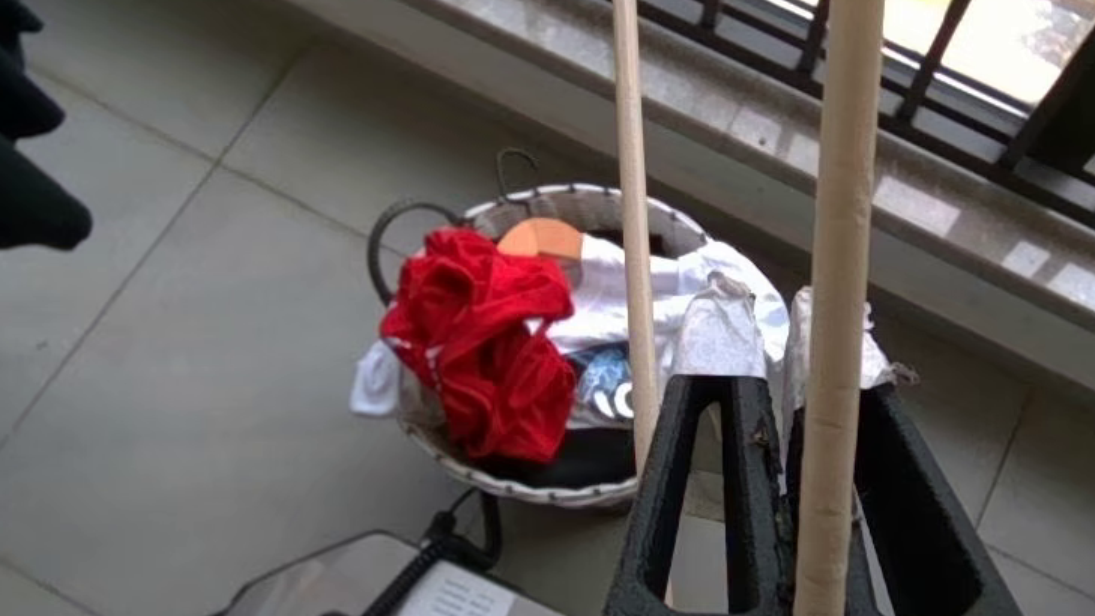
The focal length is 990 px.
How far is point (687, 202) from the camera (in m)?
1.349
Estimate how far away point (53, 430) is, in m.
1.290
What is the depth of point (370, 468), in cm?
128.6
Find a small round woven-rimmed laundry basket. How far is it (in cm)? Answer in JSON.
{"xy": [582, 205], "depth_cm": 107.3}
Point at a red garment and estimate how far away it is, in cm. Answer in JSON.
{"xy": [494, 370], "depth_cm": 92.6}
